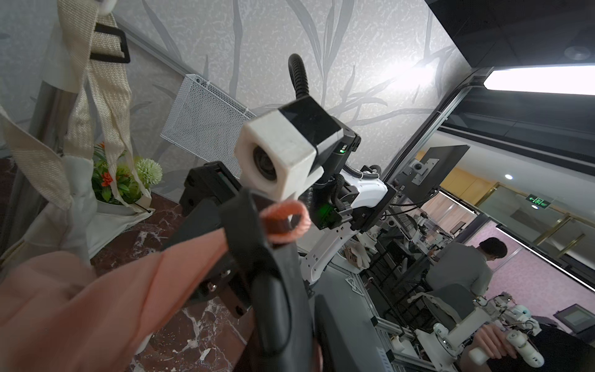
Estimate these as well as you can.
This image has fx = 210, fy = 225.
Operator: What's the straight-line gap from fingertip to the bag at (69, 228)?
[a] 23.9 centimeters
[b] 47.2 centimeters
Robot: a
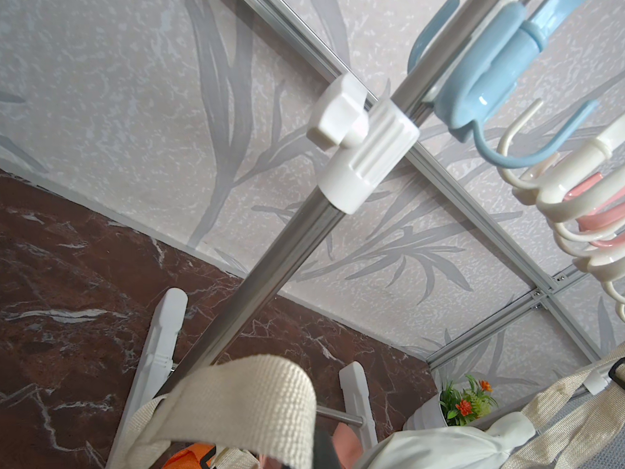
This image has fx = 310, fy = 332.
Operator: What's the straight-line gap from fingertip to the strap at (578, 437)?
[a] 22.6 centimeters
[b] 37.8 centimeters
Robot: b
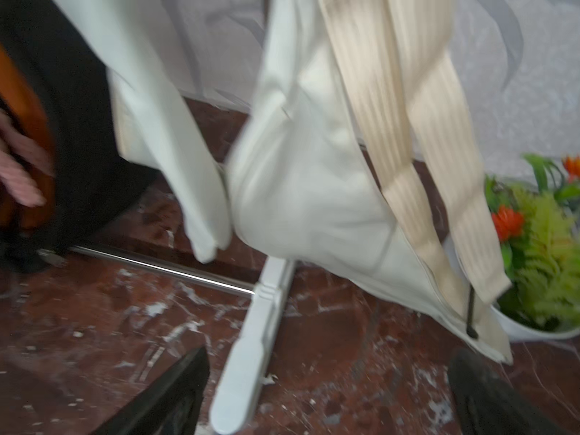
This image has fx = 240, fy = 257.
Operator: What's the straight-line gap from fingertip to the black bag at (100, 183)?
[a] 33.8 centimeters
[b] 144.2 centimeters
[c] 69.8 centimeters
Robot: a
